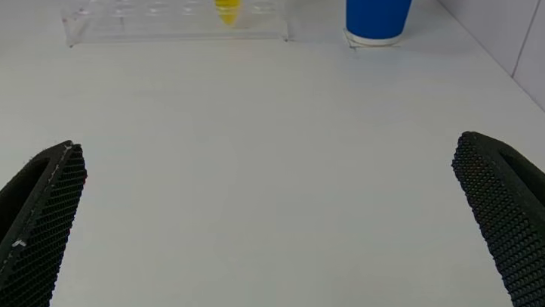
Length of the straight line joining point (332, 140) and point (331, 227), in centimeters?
approximately 9.4 centimeters
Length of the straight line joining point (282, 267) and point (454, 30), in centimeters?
approximately 38.6 centimeters
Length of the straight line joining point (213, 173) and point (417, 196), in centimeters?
approximately 13.5 centimeters
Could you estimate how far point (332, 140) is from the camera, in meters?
approximately 0.375 meters
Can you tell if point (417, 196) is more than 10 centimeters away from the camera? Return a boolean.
true
